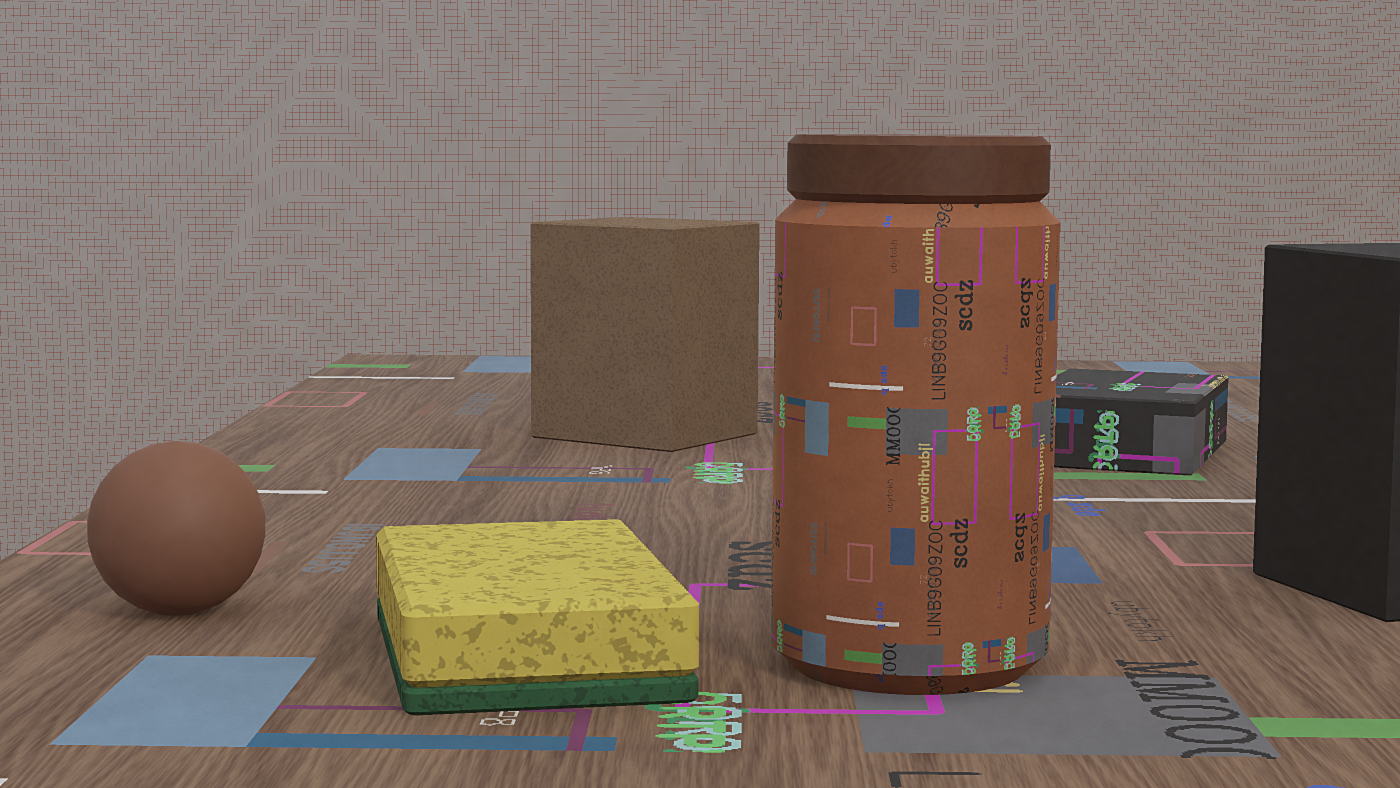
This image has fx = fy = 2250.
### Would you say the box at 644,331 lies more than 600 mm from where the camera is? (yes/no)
Yes

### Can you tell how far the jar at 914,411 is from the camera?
501 mm or so.

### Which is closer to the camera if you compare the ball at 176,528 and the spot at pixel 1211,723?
Closer: the spot at pixel 1211,723

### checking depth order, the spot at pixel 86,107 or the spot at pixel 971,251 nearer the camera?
Going with the spot at pixel 971,251.

